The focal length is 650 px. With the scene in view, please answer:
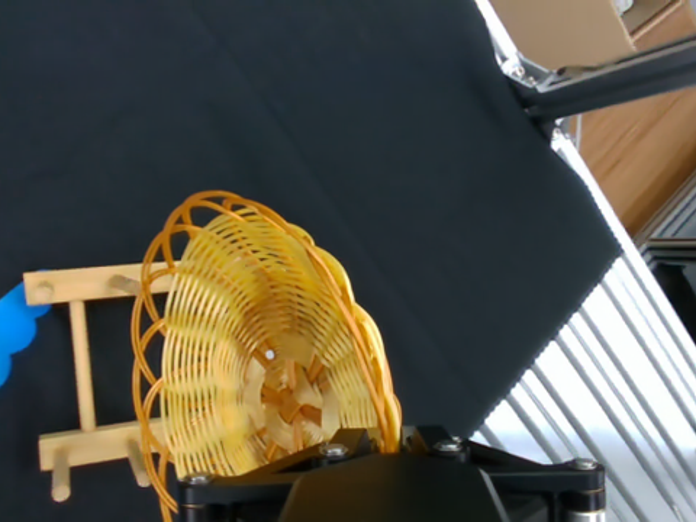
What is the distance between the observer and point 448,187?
591mm

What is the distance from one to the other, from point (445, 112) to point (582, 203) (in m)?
0.18

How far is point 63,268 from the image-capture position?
46.9cm

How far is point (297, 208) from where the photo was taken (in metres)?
0.54

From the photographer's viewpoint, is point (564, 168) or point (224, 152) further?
point (564, 168)

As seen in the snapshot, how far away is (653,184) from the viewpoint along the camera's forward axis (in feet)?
6.75

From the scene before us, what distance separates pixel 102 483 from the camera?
48.0 centimetres

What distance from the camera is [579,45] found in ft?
4.26

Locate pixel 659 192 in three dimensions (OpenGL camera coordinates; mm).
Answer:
(1007, 223, -2065)

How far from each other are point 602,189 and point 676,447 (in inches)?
54.52

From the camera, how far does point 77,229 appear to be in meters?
0.47

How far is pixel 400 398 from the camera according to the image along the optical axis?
0.57 meters

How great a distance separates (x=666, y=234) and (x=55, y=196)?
167.2 cm

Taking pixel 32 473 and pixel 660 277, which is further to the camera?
pixel 660 277

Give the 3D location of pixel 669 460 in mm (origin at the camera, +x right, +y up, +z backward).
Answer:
(362, -225, -716)

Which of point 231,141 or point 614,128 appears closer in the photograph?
point 231,141

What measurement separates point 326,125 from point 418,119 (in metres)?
0.09

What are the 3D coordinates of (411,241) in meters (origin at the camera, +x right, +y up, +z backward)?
(0.056, 0.017, -0.576)

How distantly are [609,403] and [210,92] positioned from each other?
1.651 feet

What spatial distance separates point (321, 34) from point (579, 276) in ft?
1.14

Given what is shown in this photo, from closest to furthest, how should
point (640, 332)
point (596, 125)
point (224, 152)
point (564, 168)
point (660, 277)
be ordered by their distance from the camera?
point (224, 152) → point (564, 168) → point (640, 332) → point (660, 277) → point (596, 125)

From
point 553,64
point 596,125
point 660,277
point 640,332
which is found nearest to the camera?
point 640,332

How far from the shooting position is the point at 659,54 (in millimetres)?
500
